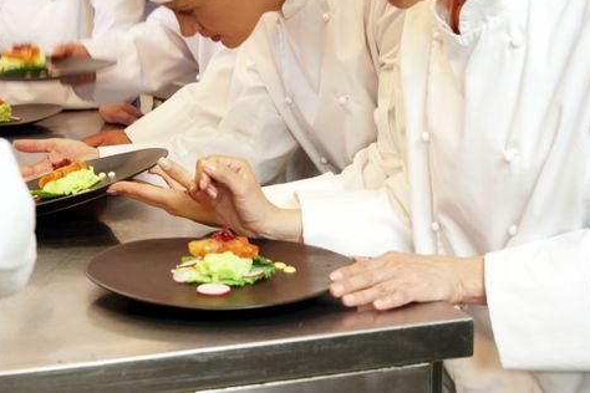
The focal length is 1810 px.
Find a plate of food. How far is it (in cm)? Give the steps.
Location: (215, 271)
Edge pixels: (86, 271), (347, 264)
Size in pixels = √((347 - 86)² + (271 - 264)²) = 261 px
Actual size ≈ 30.0 cm
Distance from the camera = focal length × actual size / size in pixels = 1810 × 30.0 / 261 = 208.0 cm
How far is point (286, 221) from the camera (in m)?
2.403
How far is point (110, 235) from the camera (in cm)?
237.0
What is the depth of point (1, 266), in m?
1.602
